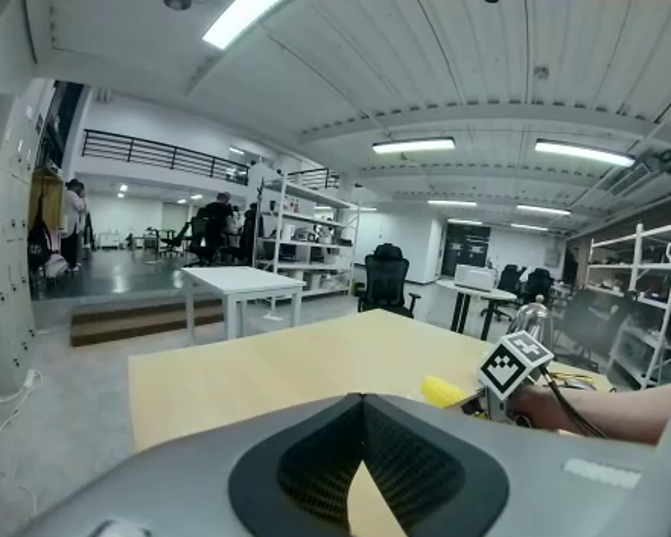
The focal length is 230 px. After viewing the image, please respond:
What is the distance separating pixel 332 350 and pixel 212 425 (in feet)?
1.250

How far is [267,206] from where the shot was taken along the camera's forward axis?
141.04 inches

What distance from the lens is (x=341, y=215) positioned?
4790mm

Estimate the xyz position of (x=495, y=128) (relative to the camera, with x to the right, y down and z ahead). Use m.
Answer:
(2.015, -1.866, 2.322)

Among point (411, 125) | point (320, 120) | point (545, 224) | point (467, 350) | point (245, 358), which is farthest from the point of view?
point (545, 224)

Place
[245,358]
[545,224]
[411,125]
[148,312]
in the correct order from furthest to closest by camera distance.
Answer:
[545,224] → [411,125] → [148,312] → [245,358]

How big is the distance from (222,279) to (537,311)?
5.219ft

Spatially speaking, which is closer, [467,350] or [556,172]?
[467,350]

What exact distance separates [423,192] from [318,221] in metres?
2.807

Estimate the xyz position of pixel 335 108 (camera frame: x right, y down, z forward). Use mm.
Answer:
(-34, -2147, 2762)

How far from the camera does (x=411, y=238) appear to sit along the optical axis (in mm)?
5169

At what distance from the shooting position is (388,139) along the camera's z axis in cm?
338.6

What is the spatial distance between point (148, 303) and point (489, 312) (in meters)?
4.045

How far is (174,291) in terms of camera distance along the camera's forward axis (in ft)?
9.102

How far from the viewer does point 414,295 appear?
224.5cm

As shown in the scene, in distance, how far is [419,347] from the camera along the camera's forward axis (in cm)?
69.3

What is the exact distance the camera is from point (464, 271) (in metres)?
2.378

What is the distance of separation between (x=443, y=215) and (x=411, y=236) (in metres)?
1.025

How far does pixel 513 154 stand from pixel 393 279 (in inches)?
112.59

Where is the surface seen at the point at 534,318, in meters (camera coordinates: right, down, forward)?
(0.556, 0.135, 0.496)

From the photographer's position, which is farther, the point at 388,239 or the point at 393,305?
the point at 388,239

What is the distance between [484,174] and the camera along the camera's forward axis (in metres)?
3.527

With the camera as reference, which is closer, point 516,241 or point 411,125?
point 411,125
